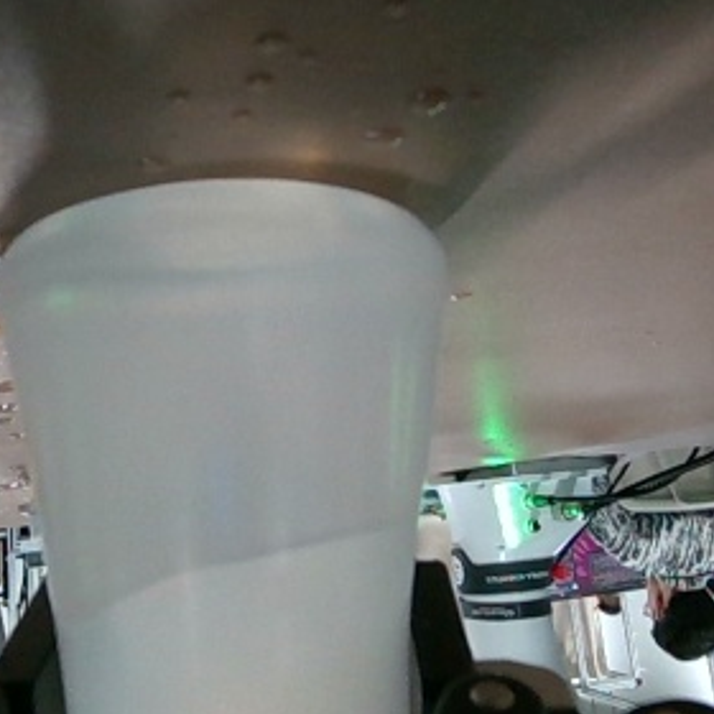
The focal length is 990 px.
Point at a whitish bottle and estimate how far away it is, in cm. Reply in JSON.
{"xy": [230, 444], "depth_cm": 12.0}
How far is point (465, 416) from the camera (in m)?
0.500
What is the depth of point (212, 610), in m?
0.119
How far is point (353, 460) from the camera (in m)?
0.125
